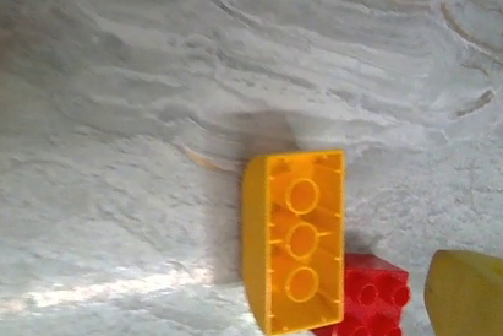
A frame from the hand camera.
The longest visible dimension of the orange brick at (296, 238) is 2.6 inches.
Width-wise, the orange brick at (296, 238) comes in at 1.4 inches.
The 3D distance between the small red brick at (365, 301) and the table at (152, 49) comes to 4.9 inches.
